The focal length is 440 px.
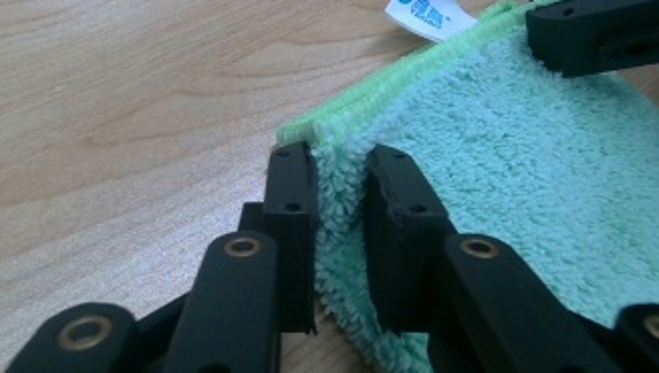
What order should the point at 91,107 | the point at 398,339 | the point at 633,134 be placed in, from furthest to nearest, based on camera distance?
1. the point at 633,134
2. the point at 91,107
3. the point at 398,339

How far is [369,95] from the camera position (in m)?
0.11

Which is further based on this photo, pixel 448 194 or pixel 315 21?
pixel 315 21

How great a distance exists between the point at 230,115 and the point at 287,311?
6.1 centimetres

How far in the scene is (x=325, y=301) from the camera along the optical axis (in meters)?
0.10

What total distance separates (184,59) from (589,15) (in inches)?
4.28

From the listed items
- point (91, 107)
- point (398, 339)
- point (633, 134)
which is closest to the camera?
point (398, 339)

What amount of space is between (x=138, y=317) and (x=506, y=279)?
7.6 centimetres

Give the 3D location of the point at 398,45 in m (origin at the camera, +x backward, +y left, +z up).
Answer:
(-0.143, -0.022, 0.046)

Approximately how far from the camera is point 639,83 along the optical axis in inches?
6.30

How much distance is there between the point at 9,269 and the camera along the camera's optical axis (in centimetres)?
9.2

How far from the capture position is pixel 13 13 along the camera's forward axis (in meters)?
0.12

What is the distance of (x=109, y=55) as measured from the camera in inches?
4.66

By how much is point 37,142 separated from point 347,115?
77 millimetres

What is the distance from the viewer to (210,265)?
6.6 cm

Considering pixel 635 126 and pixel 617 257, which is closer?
pixel 617 257

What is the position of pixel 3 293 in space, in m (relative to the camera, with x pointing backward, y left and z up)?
(-0.090, 0.070, -0.023)

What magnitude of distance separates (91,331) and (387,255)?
5.0 centimetres

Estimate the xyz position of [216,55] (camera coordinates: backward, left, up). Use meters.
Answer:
(-0.126, 0.033, 0.038)

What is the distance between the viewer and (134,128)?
0.366 ft

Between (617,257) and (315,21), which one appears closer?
(617,257)

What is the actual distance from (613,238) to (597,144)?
2.9 cm

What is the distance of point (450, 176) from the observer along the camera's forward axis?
109 mm
